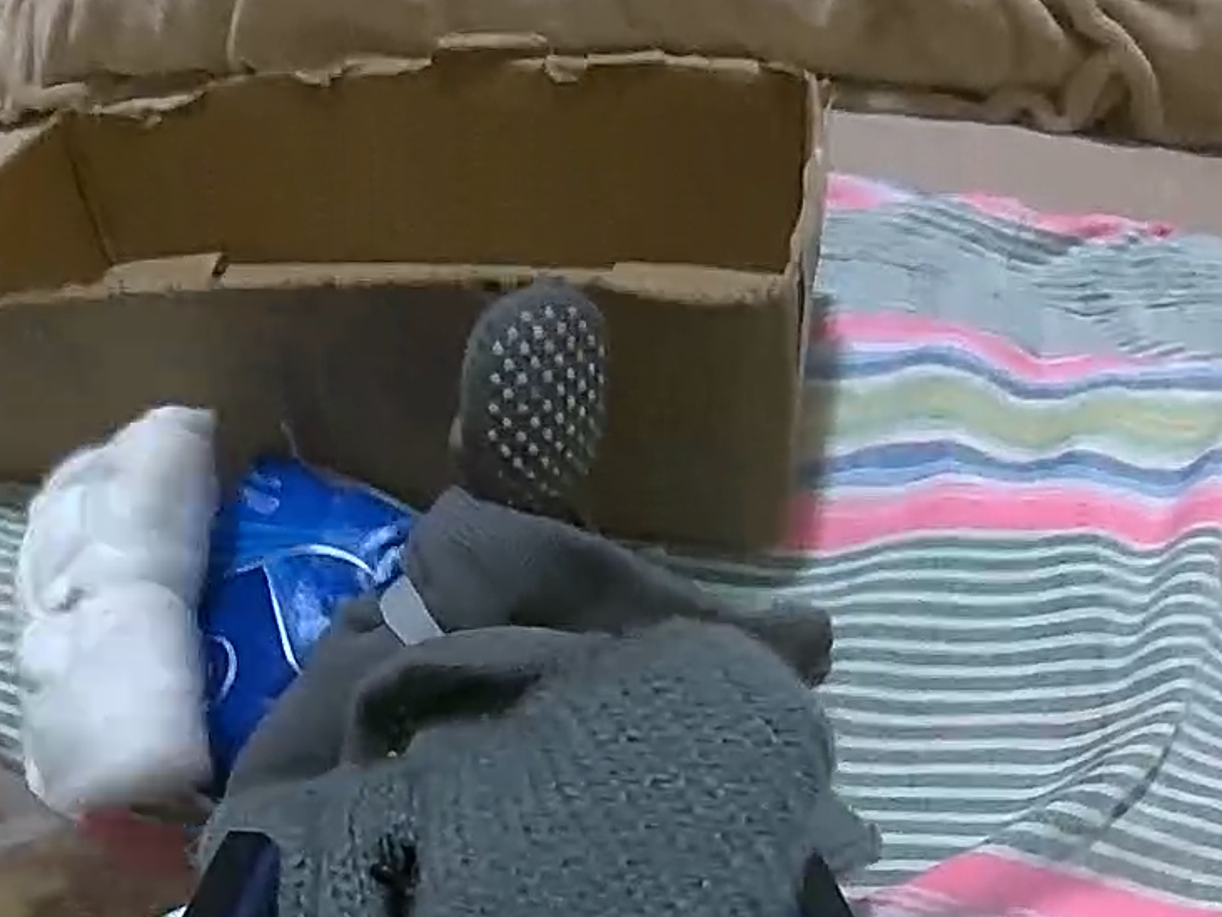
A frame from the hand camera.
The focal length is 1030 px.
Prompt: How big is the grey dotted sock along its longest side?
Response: 0.037 metres

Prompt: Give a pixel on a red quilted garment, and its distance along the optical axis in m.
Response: The camera can't see the red quilted garment from here.

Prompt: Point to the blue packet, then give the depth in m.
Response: [289, 607], 0.205 metres

